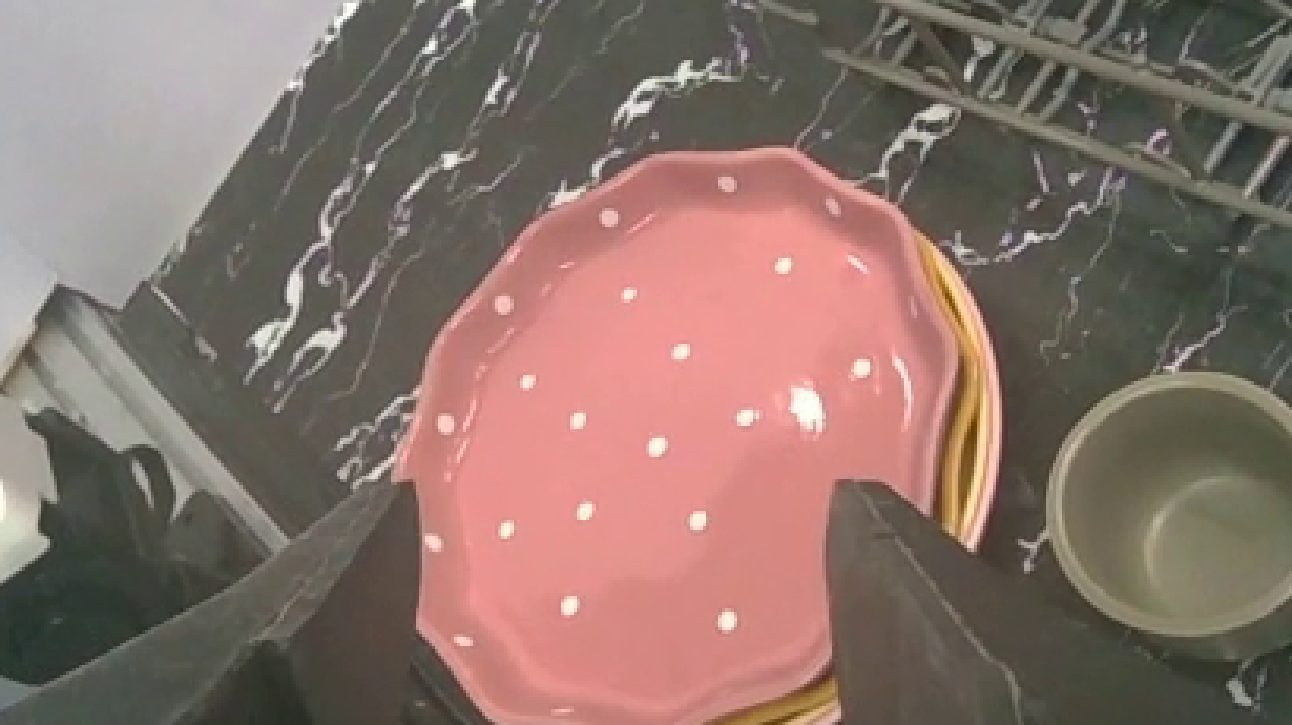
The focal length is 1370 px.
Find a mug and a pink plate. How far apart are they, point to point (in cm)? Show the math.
Mug: at (1189, 499), depth ~ 37.3 cm
Pink plate: at (697, 357), depth ~ 43.9 cm
Difference across the image ~ 13.7 cm
Depth difference = 43.9 - 37.3 = 6.6 cm
Distance = sqrt(difference across the image**2 + depth difference**2) = sqrt(13.7**2 + 6.6**2) = 15.2 cm
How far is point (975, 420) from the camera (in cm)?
38.9
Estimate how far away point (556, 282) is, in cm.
48.3
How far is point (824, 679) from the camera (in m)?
0.375
